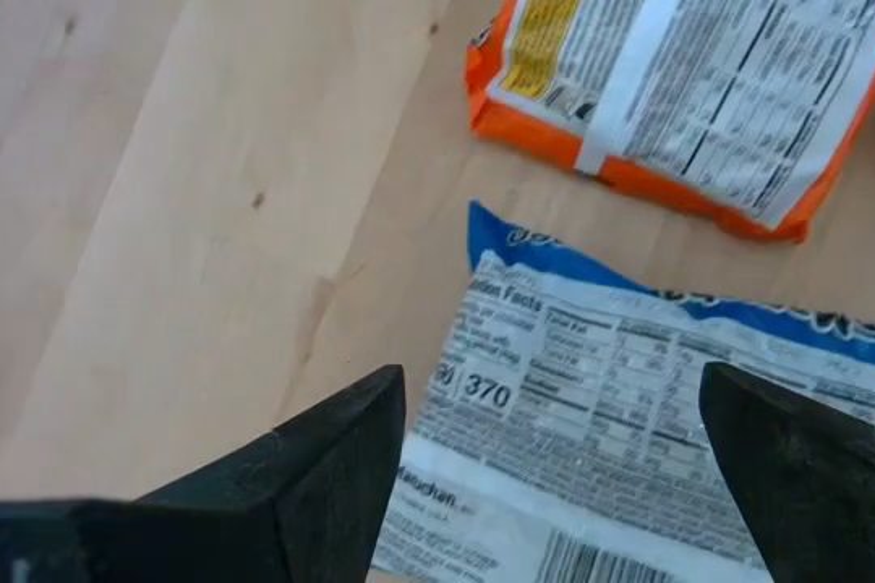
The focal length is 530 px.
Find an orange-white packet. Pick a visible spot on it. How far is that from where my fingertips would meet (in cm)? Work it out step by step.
Where the fingertips would meet: at (558, 388), depth ≈ 11.0 cm
Orange-white packet: at (699, 97), depth ≈ 14.0 cm
Ahead = object depth - fingertip depth = 14.0 - 11.0 = 3.0 cm
Right of the fingertips ≈ 4.1 cm
Down from the fingertips ≈ -7.2 cm
Straight-line distance = √(ahead² + right² + down²) = √(3.0² + 4.1² + (-7.2)²) = 8.8 cm
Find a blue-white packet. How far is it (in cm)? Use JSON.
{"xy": [684, 429], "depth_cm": 12.3}
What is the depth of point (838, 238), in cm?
15.9
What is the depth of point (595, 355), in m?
0.13
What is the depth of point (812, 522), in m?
0.07
